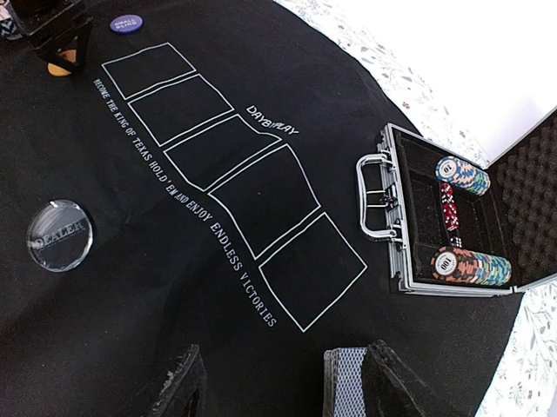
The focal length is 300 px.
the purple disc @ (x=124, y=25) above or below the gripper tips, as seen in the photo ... above
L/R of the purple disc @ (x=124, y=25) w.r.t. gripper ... left
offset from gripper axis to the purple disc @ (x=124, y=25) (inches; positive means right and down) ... -8.4, -7.1
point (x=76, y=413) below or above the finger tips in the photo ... below
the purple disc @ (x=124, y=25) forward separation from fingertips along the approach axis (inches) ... 13.0
